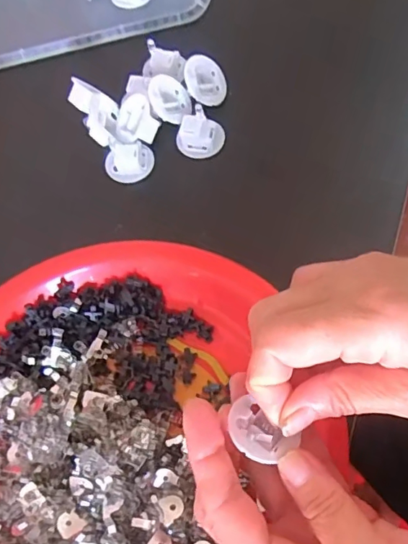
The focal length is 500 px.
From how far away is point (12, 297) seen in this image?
31.0 cm

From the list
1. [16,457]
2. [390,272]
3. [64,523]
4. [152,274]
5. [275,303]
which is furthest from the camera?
[152,274]

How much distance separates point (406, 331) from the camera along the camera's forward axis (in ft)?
0.542

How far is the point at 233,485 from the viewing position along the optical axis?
7.37 inches

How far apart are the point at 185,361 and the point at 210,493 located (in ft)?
0.365

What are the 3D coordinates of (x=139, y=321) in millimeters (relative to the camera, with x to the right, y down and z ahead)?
(-37, 33, 302)

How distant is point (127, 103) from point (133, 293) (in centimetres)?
14.8

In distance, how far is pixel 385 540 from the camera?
0.163 meters

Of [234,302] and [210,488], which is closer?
[210,488]

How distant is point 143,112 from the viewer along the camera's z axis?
14.41 inches

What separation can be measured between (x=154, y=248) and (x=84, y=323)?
0.198 feet

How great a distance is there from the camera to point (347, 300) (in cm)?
17.8

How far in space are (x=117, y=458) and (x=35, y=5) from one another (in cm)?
40.2

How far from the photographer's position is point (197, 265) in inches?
11.94

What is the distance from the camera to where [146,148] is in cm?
37.0

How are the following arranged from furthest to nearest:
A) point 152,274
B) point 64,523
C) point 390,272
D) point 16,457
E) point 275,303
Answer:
1. point 152,274
2. point 16,457
3. point 64,523
4. point 275,303
5. point 390,272

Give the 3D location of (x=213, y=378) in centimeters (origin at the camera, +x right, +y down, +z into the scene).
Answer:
(0.6, 6.4, 28.4)

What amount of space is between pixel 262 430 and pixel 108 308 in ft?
0.440

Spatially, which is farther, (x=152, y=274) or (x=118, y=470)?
(x=152, y=274)

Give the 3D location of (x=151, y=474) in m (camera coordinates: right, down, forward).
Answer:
(-0.027, 0.107, 0.250)

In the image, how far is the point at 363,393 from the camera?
0.613ft

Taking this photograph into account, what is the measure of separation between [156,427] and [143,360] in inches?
1.62

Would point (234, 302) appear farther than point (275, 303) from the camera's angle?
Yes
